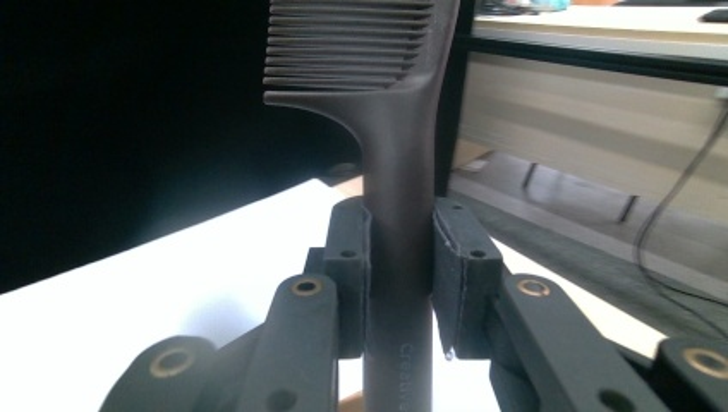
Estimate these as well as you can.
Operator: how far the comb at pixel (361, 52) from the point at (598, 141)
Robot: 1.429 m
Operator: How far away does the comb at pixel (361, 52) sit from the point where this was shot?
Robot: 0.080 m
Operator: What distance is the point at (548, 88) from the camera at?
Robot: 1.323 m
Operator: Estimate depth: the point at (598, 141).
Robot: 1.253 m
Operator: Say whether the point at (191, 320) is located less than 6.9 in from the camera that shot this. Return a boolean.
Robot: False
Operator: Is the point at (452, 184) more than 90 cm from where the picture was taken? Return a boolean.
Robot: True
